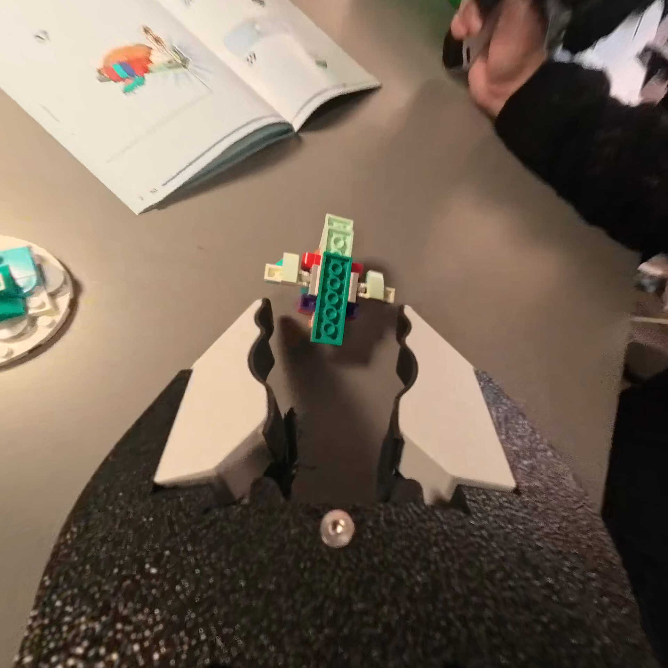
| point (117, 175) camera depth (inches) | 6.2 |
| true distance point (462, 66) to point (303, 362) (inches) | 13.7 |
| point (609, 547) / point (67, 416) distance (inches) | 7.0 |
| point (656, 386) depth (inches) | 9.3 |
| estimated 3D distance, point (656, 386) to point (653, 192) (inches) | 7.0 |
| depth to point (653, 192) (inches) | 10.2 |
